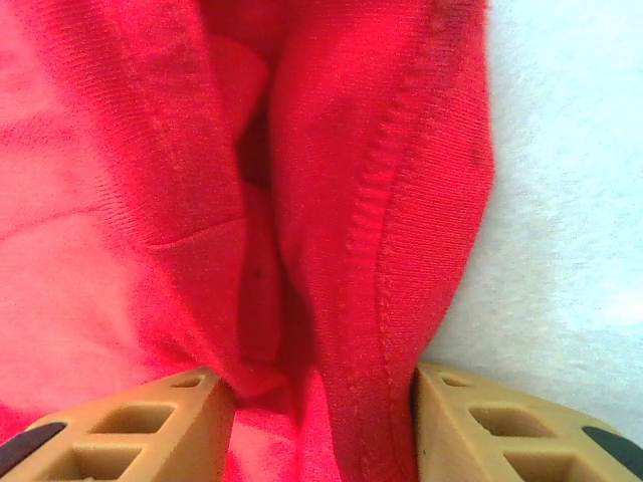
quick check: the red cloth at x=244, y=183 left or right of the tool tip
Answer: I'm going with left.
